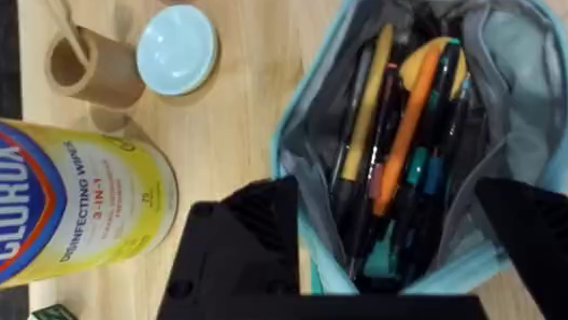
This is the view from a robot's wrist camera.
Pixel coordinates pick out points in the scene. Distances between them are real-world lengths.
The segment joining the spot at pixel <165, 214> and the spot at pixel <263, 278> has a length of 238 millimeters.
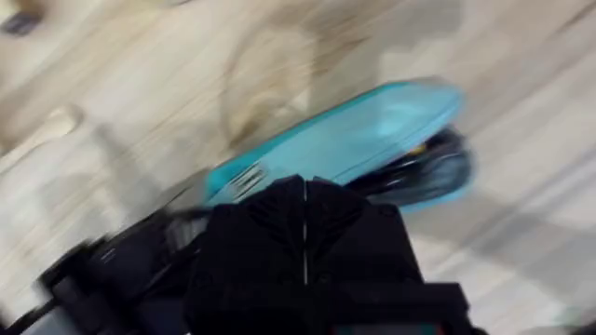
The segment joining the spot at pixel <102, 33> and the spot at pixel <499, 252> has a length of 447 millimeters.
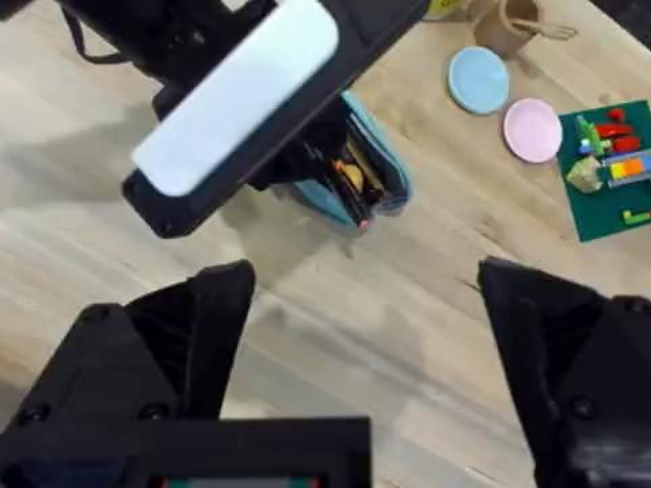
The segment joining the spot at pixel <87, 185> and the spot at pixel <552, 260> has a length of 512 millimeters.
